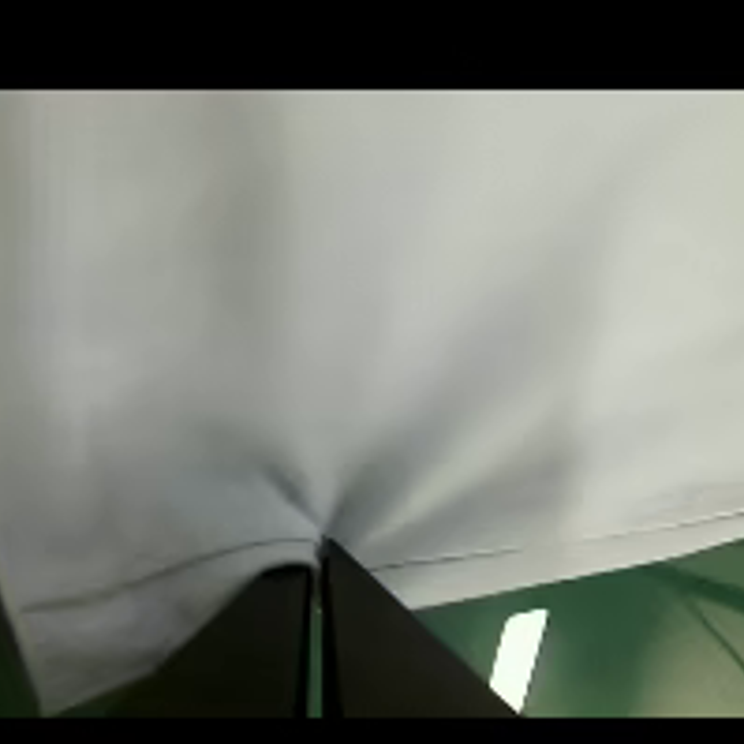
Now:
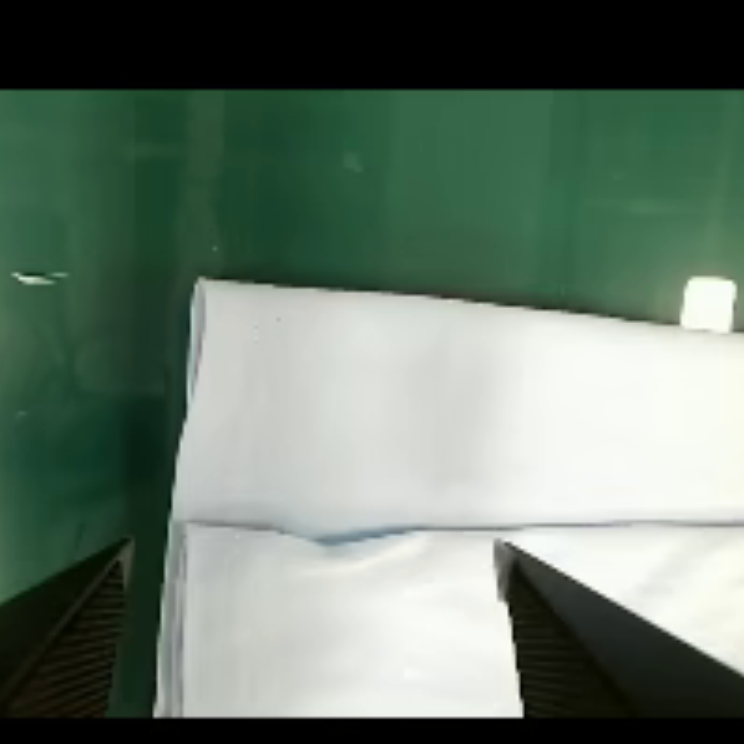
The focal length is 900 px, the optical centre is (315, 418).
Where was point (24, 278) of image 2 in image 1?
out of view
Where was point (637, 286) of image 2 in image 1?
out of view
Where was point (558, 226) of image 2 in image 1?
out of view
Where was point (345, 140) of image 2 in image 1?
out of view
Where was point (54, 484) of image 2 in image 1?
out of view
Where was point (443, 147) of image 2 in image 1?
out of view
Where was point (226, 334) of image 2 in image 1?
out of view
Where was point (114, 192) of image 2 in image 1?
out of view
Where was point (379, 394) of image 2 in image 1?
out of view
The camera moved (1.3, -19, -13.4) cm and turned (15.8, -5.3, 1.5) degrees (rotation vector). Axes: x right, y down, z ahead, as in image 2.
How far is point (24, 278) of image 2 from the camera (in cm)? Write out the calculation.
Same point in image 1: out of view, so can't triangulate
Estimated depth: about 22.6 cm
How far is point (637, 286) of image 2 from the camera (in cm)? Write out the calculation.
Same point in image 1: out of view, so can't triangulate
Estimated depth: about 28.0 cm
